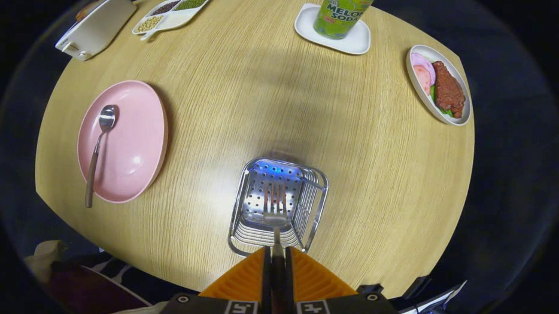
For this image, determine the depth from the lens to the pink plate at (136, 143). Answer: ~24.7 cm
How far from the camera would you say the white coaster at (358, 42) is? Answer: ~27.4 cm
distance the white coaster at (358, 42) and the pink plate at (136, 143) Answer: ~42.2 cm
